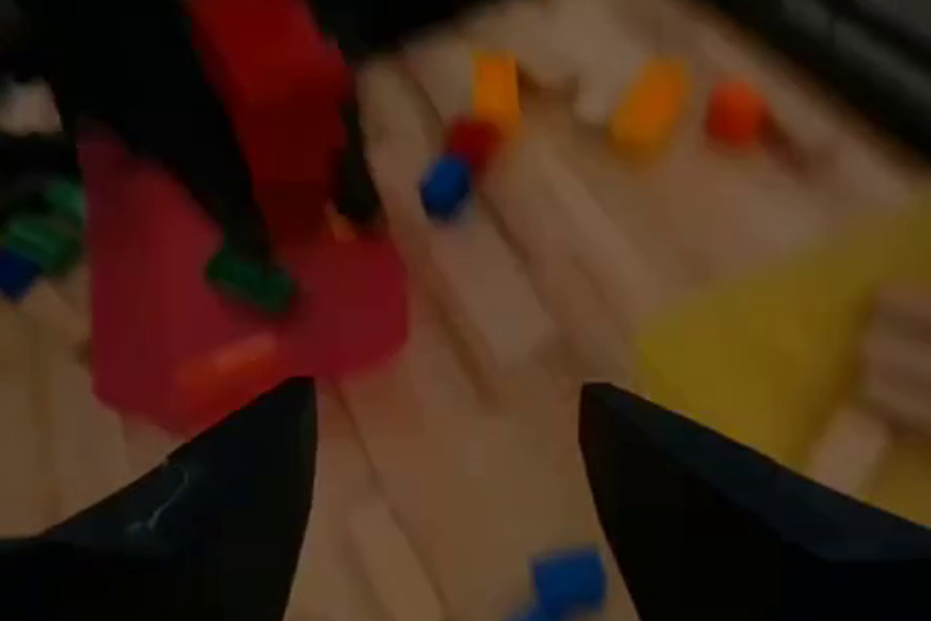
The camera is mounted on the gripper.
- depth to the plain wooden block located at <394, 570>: 33.3 centimeters
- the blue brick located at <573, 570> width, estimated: 3.2 centimeters
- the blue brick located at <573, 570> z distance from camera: 30.0 centimeters
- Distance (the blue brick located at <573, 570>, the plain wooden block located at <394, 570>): 8.8 centimeters
